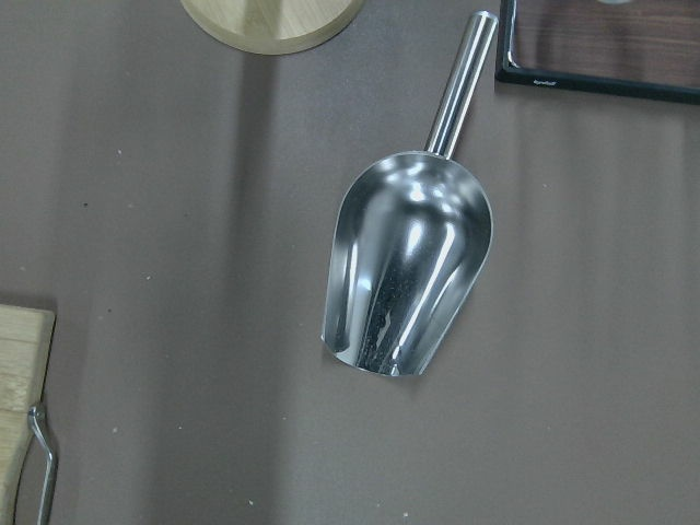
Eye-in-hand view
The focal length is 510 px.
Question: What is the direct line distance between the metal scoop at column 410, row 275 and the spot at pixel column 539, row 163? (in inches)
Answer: 5.2 in

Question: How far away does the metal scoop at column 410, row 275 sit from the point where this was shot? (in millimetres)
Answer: 326 mm

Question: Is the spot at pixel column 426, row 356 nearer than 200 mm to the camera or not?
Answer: no

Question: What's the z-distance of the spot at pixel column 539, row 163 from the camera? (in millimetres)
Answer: 364 mm

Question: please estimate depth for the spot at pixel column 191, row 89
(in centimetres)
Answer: 36.2 cm

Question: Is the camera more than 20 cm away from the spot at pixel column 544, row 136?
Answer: yes

